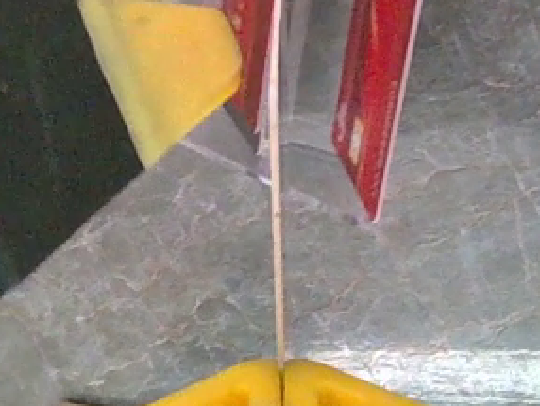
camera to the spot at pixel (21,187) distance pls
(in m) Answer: 0.14 metres
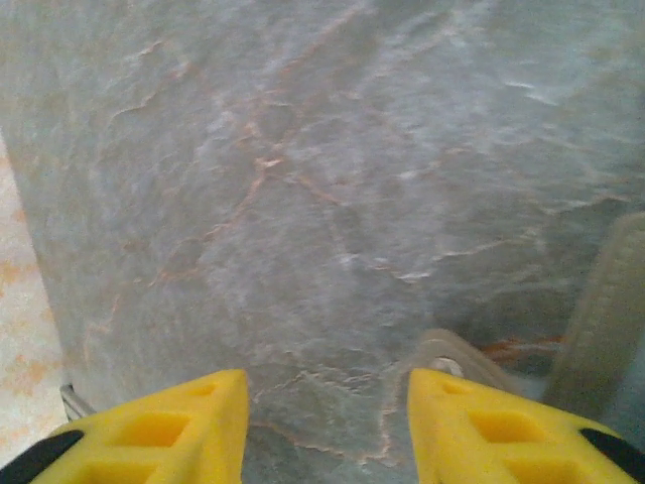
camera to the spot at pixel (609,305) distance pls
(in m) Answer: 0.09 metres
